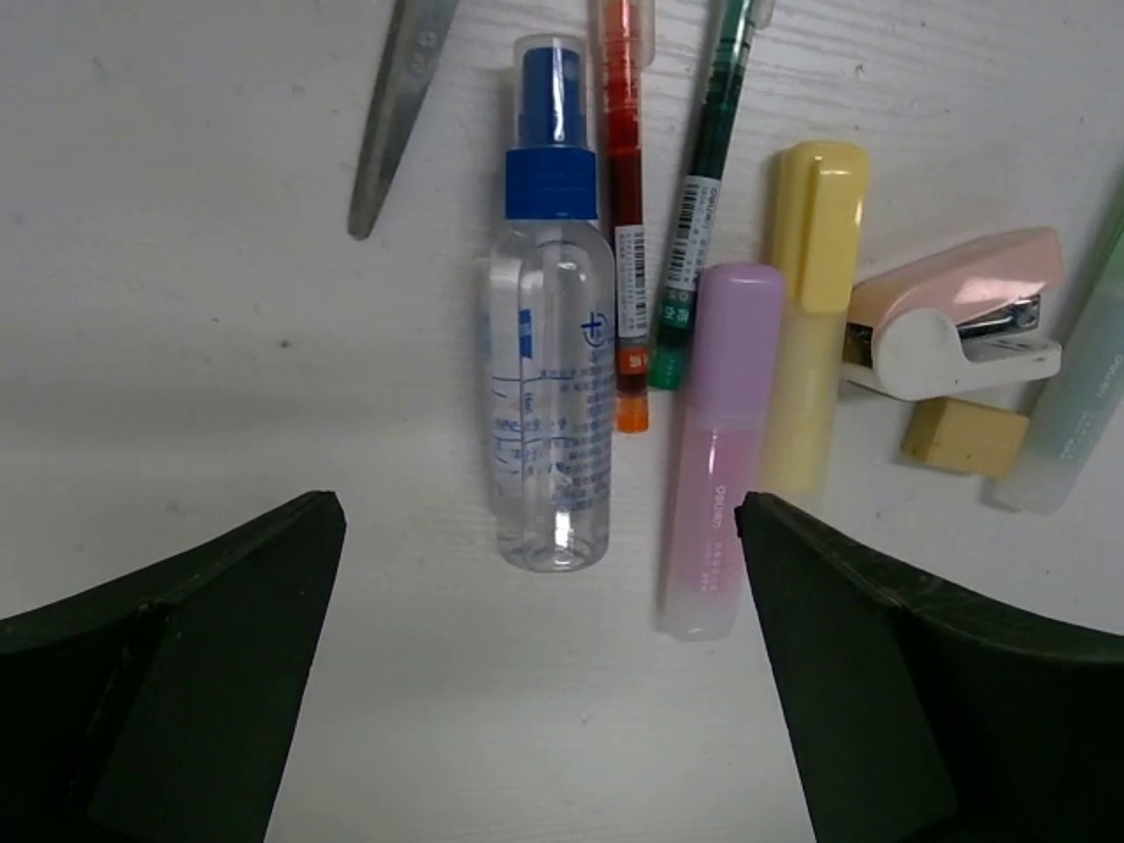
### Length of the yellowish block, in inches? Answer in JSON.
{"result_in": 1.4}

### To grasp the white-pink stapler, what opening width is needed, in inches? Answer in JSON.
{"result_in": 2.2}

### Let's figure out how wide the yellowish block is. Answer in inches. Answer in JSON.
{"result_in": 0.9}

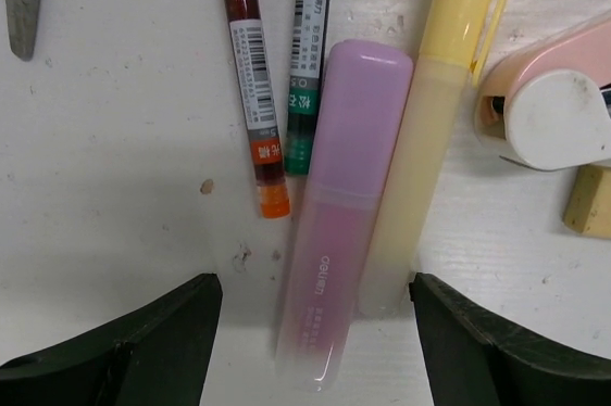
### To grasp the pale pink marker near (369, 74), what opening width is needed, in inches? Answer in JSON.
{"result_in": 0.9}

